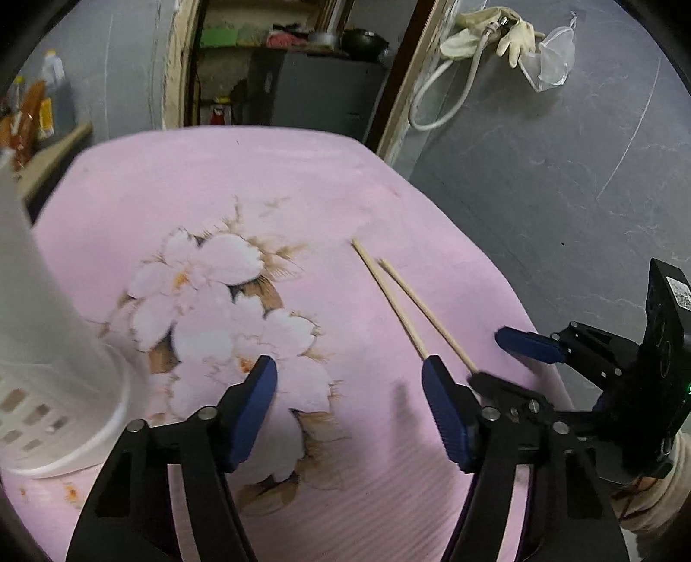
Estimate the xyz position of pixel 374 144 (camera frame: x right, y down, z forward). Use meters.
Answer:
(0.105, -0.559, 0.894)

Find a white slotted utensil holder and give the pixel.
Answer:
(48, 346)

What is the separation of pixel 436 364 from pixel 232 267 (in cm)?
13.8

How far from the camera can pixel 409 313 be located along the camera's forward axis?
0.184 meters

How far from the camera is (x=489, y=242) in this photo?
0.723m

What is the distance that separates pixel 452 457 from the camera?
0.070m

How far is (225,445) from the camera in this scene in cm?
6.3

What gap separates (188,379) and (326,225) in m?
0.162

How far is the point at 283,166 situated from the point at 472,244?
225 mm

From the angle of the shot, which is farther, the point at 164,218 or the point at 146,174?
the point at 146,174

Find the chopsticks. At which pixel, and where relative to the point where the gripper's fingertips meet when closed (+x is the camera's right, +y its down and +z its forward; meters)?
(395,304), offset (0.034, -0.026, 0.052)

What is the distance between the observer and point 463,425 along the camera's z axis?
6.9 cm

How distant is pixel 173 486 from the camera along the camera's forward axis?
3.03 inches

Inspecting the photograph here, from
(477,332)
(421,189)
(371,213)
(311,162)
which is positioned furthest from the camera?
(421,189)

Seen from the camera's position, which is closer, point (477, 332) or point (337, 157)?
point (477, 332)

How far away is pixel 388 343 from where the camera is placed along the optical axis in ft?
0.542

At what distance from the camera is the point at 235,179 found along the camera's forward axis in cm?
22.7

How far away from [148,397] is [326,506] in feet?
0.339

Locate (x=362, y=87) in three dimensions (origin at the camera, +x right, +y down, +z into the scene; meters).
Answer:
(0.072, -0.921, 0.932)
